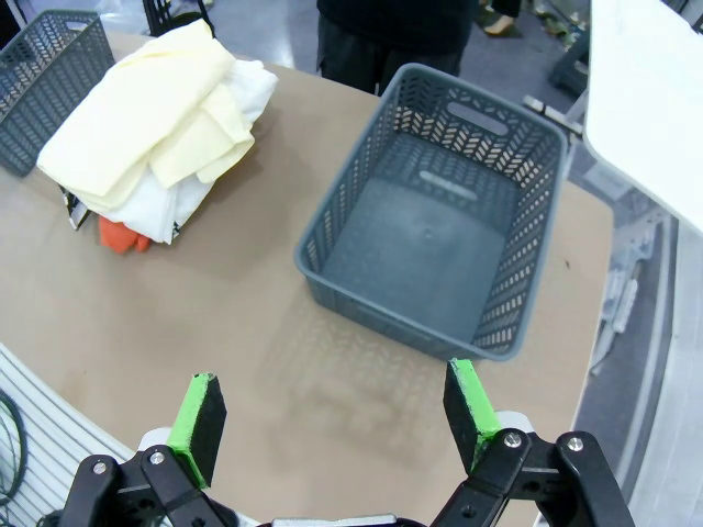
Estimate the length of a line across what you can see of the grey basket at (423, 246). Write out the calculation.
Physical size ≈ 22.3 cm
Edges: (341, 170), (543, 263)
Size in pixels = sqrt((543 - 341)^2 + (263 - 170)^2) = 222 px
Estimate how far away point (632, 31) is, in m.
0.765
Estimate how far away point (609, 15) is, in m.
0.775
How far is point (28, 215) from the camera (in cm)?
47.8
